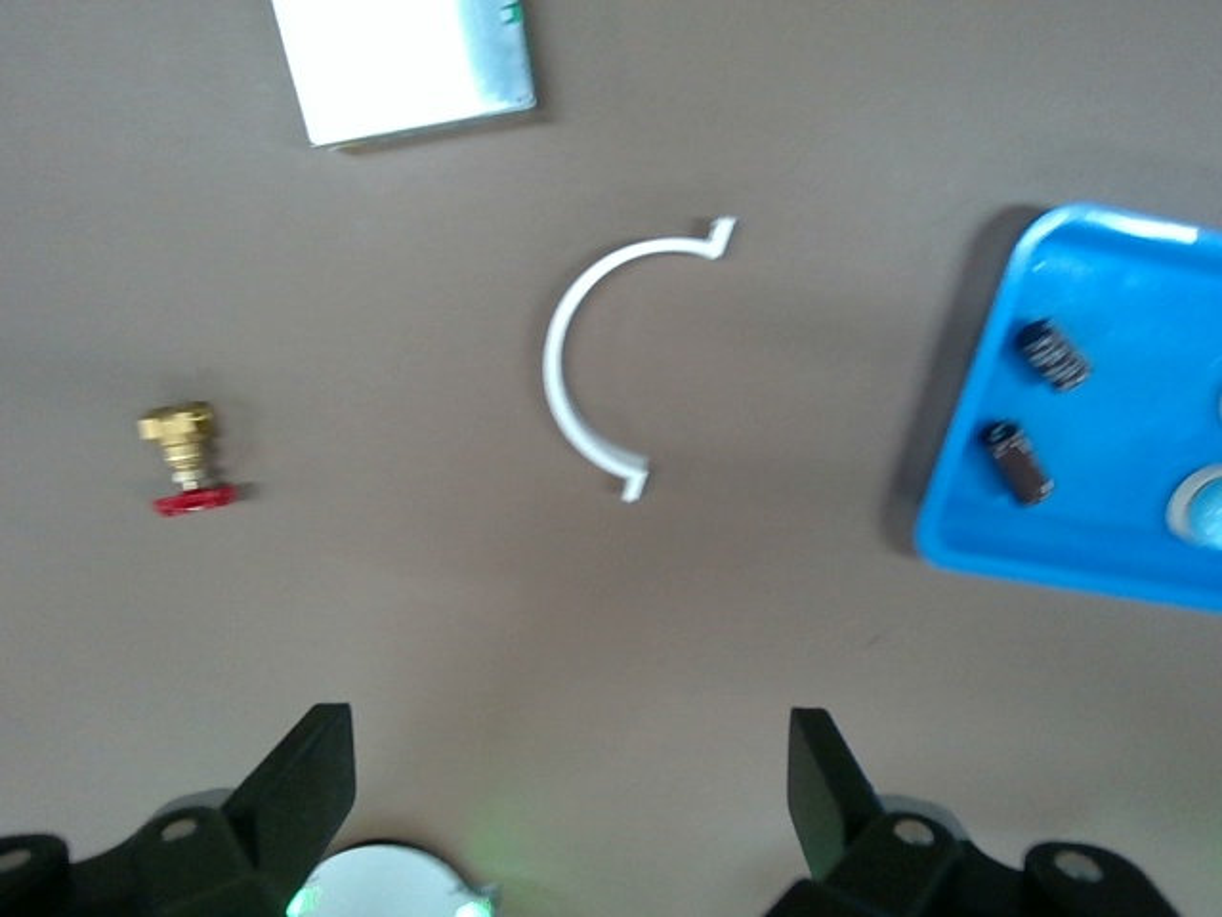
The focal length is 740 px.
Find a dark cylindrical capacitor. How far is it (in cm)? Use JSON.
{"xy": [1003, 438], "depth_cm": 51.8}
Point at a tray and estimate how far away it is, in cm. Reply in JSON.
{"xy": [1127, 281], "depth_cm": 51.0}
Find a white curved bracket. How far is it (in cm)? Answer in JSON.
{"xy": [617, 459], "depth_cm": 51.7}
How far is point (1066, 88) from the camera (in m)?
0.468
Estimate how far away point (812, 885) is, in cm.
8.7
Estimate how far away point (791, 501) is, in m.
0.558
